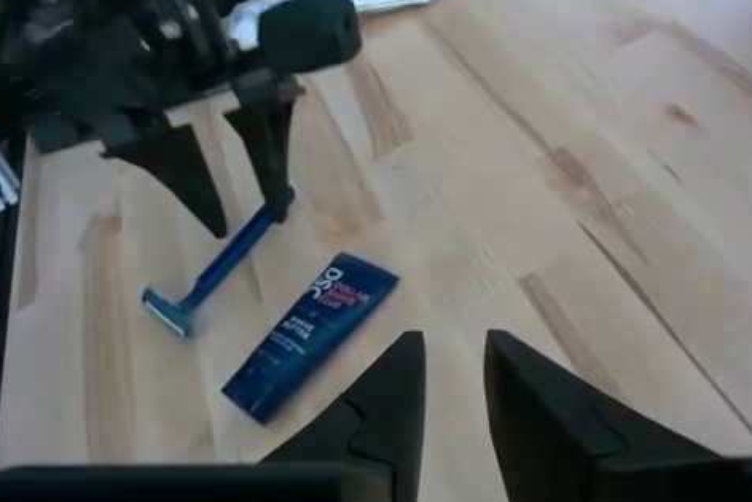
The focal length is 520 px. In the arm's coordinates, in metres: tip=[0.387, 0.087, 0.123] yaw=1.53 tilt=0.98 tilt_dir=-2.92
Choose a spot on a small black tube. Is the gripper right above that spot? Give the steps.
Small black tube: at (309, 338)
Going straight down, the gripper lands at: (552, 477)
Gap right in the picture ≈ -0.106 m
Gap up in the picture ≈ 0.068 m
Picture right, in the arm's axes = (cos(yaw), sin(yaw)) = (cos(1.53), sin(1.53)) = (0.041, 0.999)
Picture up, in the arm's axes = (-sin(yaw), cos(yaw)) = (-0.999, 0.041)
Move = gap right · picture right + gap up · picture up = -0.106 · (0.041, 0.999) + 0.068 · (-0.999, 0.041) = (-0.072, -0.103) m
Target = tip + move = (0.387, 0.087) + (-0.072, -0.103) = (0.315, -0.016) m
Length of the move = √((-0.072)² + (-0.103)²) = 0.126 m
Lined up (within 0.02 m)? 0.126 ≥ 0.02, so no
